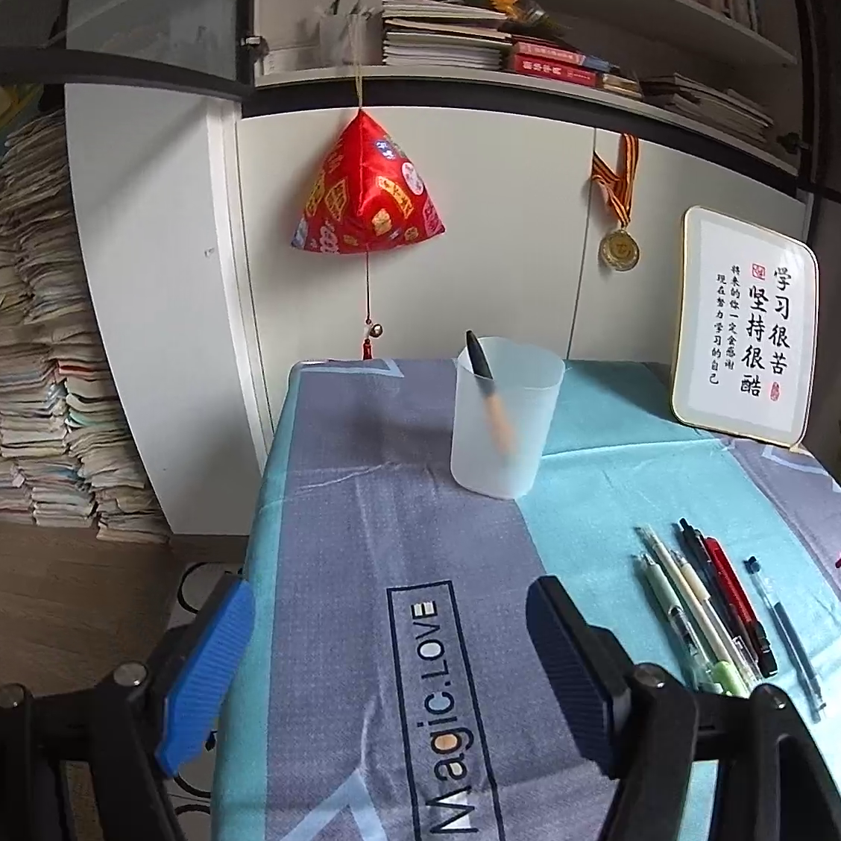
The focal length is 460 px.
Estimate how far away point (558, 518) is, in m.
0.310
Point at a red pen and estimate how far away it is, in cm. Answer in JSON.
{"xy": [731, 584], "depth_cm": 24.6}
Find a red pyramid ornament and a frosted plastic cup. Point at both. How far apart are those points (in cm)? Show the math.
Red pyramid ornament: at (366, 201), depth ≈ 43.0 cm
Frosted plastic cup: at (487, 464), depth ≈ 31.2 cm
Offset across the image ≈ 29.5 cm
Depth offset = 43.0 - 31.2 = 11.8 cm
Total distance = √(offset across the image² + depth offset²) = √(29.5² + 11.8²) = 31.8 cm
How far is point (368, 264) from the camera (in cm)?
63.0
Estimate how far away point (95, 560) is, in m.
0.908
